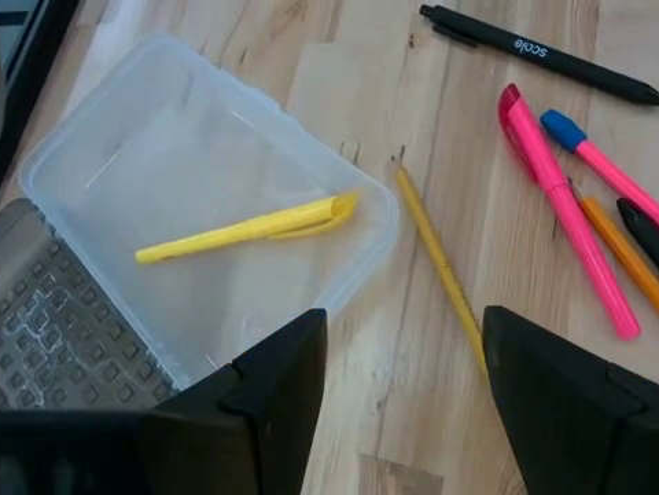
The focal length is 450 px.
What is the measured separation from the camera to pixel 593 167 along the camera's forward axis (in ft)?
0.672

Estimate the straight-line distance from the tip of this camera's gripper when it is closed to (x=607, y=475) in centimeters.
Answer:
5.6

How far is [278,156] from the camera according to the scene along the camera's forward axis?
0.895ft

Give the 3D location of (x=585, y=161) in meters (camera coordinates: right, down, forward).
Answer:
(0.126, -0.042, 0.208)

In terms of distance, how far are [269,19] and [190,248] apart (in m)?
0.170

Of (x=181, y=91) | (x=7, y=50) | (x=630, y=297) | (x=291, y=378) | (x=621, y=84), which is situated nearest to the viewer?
(x=291, y=378)

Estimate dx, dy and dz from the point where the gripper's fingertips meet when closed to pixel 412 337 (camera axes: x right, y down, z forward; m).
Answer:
(0.022, 0.024, 0.108)

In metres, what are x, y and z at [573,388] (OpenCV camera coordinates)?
(0.037, 0.021, 0.063)

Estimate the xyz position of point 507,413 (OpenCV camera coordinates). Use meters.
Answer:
(0.037, 0.034, 0.088)

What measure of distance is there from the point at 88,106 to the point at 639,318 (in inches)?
13.01

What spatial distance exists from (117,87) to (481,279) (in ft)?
0.835

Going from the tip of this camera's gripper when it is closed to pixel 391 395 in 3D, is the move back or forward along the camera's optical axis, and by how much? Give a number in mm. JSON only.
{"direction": "forward", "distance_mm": 103}

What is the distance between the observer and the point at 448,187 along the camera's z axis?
23.2cm

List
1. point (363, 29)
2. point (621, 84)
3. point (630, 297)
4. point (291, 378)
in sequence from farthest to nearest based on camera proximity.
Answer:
point (363, 29) → point (621, 84) → point (630, 297) → point (291, 378)

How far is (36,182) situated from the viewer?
11.43 inches

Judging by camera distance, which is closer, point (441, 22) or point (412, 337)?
point (412, 337)

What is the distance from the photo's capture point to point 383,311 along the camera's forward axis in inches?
8.86

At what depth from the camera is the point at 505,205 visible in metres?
0.218

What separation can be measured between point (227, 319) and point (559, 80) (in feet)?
0.726

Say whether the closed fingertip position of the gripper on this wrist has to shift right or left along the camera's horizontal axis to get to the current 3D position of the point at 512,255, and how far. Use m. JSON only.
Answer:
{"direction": "right", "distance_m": 0.070}

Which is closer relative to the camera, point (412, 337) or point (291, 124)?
point (412, 337)

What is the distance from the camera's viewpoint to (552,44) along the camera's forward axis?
0.769 feet

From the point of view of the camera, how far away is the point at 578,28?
0.232 metres

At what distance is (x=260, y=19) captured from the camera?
317mm

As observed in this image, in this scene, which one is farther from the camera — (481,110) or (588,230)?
(481,110)

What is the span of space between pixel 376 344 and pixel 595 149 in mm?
143

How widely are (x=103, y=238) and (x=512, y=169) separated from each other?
249 mm
